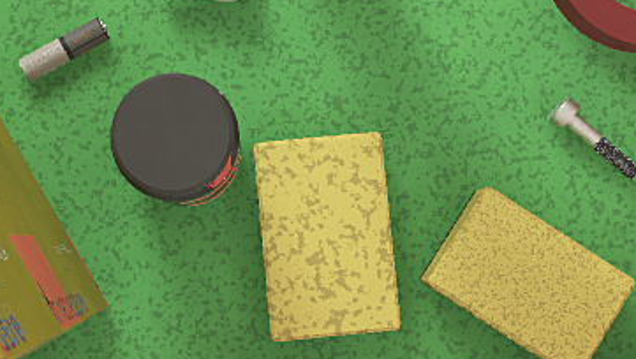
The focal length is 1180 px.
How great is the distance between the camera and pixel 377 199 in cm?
63.8

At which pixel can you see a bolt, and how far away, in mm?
(591,136), 658 mm

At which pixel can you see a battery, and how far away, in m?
(64, 50), 0.643 m

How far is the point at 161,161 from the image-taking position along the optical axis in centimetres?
53.3

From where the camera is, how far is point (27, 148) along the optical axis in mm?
653

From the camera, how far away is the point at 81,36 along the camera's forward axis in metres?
0.64
